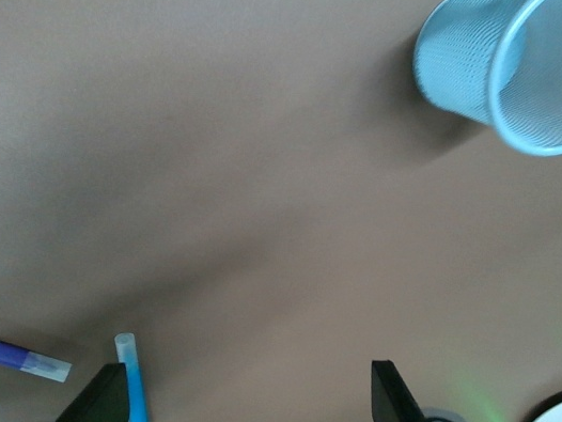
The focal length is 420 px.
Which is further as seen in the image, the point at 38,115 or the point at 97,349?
the point at 97,349

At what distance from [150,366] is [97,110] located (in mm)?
228

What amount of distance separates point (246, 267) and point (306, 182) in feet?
0.282

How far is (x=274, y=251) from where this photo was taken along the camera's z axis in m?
0.333

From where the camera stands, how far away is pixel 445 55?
244 millimetres

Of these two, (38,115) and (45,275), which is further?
(45,275)

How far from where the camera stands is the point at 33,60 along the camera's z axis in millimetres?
247

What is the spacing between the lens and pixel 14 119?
0.259 metres

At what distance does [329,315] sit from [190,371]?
13.8cm

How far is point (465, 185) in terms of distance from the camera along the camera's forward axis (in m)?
0.335

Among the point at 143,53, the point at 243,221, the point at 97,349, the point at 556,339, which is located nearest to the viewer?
the point at 143,53

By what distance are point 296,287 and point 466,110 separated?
0.193 meters

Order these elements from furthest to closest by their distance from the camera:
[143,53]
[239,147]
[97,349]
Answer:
1. [97,349]
2. [239,147]
3. [143,53]

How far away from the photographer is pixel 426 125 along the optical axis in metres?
0.306

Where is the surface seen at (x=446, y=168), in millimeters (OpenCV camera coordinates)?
(129, -33, 325)

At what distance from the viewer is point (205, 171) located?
0.968ft

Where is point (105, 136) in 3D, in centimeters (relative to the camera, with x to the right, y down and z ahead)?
(-11.7, -5.0, 27.3)

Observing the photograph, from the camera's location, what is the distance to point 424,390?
441 millimetres

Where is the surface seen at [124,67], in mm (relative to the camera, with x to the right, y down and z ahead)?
(-97, -89, 257)

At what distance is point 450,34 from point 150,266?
0.261m

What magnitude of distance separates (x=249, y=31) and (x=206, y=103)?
0.052 metres

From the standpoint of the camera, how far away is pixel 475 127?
31.4 cm

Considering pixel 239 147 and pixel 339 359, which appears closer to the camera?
pixel 239 147
